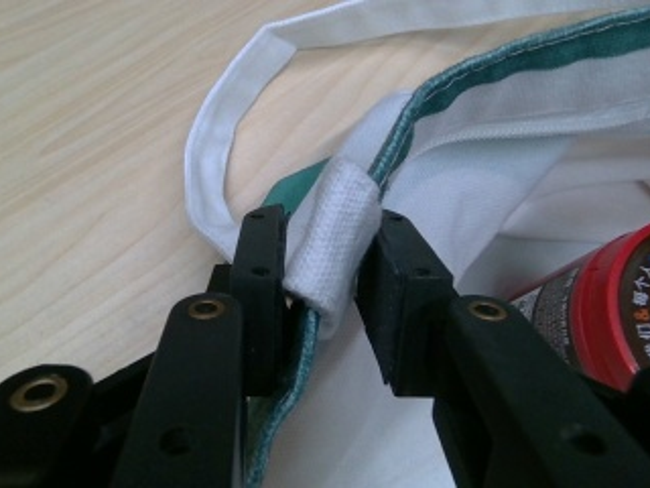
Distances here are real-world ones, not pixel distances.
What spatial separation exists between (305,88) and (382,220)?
146mm

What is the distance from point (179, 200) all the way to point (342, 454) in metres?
0.128

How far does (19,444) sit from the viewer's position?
0.164 feet

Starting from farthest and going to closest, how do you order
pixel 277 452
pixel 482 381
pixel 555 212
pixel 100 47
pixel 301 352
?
pixel 100 47 → pixel 555 212 → pixel 277 452 → pixel 301 352 → pixel 482 381

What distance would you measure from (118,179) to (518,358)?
0.191 meters

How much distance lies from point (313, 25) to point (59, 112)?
0.455 feet

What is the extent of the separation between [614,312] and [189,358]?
10.8cm

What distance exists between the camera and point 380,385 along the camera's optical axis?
0.577 ft

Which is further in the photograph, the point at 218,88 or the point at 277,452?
the point at 218,88

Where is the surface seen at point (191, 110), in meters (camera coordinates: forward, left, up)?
(0.219, 0.068, 0.067)

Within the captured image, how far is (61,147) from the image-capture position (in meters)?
0.206

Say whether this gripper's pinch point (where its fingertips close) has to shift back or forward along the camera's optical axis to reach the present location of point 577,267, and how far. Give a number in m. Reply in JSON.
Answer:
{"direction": "forward", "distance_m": 0.027}

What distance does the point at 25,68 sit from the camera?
22.1 centimetres

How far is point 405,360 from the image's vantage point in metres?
0.086

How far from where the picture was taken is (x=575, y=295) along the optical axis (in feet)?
0.431

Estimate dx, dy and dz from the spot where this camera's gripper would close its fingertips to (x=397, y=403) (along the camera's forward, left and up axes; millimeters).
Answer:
(60, -26, -55)

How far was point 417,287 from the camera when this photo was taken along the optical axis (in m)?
0.082

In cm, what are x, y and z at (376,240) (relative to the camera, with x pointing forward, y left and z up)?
(9.8, -1.1, 0.1)

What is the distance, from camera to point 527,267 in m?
0.198

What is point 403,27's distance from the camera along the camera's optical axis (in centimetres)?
24.4

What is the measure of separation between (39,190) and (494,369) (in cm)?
21.1

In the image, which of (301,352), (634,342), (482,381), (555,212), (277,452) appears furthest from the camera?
(555,212)

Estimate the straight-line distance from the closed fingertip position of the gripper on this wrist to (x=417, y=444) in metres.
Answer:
0.093

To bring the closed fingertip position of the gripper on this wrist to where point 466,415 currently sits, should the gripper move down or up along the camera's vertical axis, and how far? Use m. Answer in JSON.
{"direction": "down", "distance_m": 0.020}

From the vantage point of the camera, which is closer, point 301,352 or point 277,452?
point 301,352

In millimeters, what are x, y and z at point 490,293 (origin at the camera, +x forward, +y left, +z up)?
(193, -70, -21)

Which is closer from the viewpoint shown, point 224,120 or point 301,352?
point 301,352
